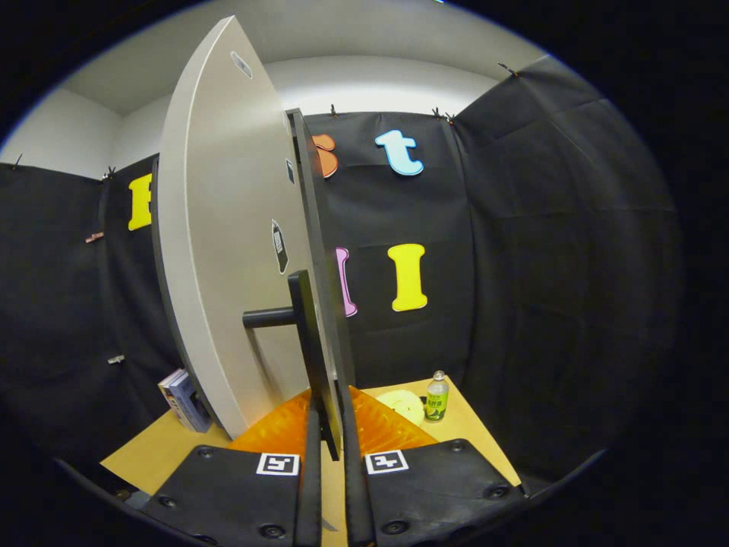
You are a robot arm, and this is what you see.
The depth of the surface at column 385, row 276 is 981 millimeters.
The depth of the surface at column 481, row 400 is 986 millimeters.
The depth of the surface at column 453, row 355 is 1072 millimeters.
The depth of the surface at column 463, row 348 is 1077 millimeters.
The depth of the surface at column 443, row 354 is 1062 millimeters.
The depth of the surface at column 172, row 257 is 75 millimeters.
